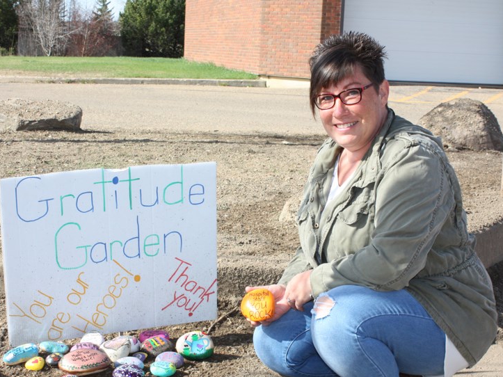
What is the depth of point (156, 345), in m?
3.000
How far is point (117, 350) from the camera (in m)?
2.914
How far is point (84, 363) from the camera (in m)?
2.748
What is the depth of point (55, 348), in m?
2.967
